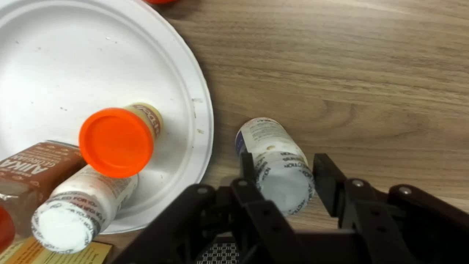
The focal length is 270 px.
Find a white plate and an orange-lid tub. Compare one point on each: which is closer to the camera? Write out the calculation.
White plate: at (92, 66), depth ~ 22.5 cm
Orange-lid tub: at (118, 141), depth ~ 18.6 cm
Depths: 18.6 < 22.5
Closer to the camera: orange-lid tub
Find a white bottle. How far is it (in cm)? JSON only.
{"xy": [273, 137], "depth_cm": 18.3}
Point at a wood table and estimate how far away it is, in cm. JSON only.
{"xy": [329, 73], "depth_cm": 22.7}
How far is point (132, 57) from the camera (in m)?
0.222
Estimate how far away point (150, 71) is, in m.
0.225
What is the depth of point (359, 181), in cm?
12.7
